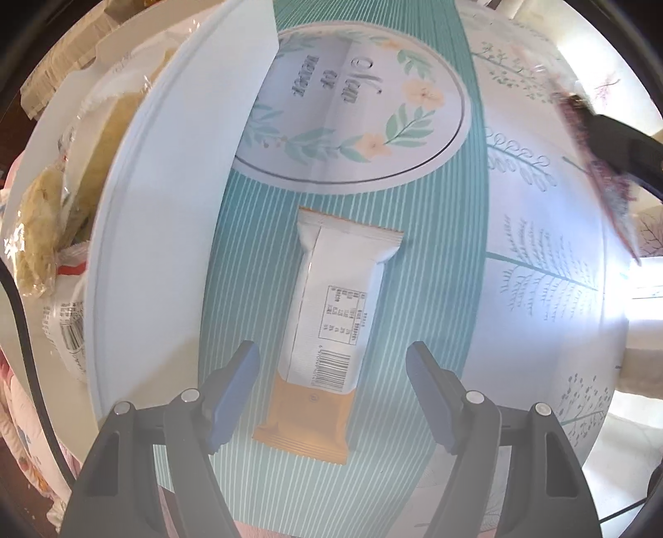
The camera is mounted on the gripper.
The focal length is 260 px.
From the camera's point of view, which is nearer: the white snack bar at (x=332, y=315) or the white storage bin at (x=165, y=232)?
The white storage bin.
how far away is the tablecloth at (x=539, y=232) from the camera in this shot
12.9 cm.
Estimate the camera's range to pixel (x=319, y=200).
13.8 cm.
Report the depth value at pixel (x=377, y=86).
14.1 cm.
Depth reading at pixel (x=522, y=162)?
13.2 cm.
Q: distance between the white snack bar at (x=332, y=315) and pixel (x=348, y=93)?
14.8 cm.
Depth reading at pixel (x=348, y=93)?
14.2 cm.
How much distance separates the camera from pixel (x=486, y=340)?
12.8 cm.
